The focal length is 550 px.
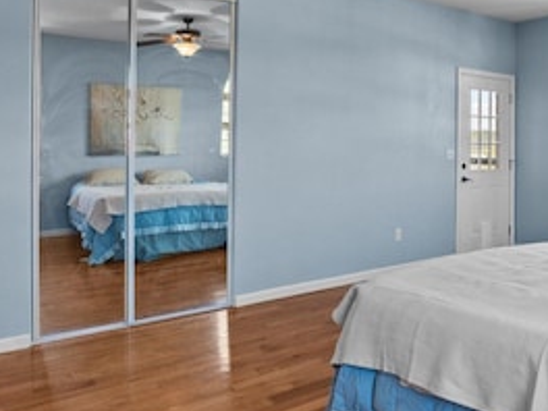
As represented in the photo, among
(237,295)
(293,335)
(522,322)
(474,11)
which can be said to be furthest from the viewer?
(474,11)

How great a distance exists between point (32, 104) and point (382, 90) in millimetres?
2875

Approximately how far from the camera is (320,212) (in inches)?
189

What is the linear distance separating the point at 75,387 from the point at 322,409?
1.31m

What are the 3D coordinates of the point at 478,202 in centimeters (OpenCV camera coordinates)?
(230, -4, 589)

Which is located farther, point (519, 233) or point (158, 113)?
point (519, 233)

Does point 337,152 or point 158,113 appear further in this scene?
point 337,152

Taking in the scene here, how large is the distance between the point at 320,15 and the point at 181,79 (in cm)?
135

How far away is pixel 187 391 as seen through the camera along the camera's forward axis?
121 inches

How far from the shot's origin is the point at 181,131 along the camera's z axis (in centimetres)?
418

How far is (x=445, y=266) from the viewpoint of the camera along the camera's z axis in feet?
7.92

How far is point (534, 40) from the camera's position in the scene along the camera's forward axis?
18.7 ft

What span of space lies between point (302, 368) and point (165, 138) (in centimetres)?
190

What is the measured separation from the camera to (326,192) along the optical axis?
481 cm

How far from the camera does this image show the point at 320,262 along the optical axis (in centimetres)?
483

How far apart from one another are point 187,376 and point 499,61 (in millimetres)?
4725

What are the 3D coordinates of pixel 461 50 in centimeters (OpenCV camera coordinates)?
(203, -167, 553)

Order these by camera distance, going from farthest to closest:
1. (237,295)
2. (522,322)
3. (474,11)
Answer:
1. (474,11)
2. (237,295)
3. (522,322)

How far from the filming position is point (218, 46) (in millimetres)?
4224

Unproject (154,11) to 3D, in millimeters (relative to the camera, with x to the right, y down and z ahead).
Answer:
(-817, -1395, 3980)

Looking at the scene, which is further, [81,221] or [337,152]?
[337,152]

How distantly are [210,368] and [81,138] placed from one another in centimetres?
172

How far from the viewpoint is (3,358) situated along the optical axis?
367cm
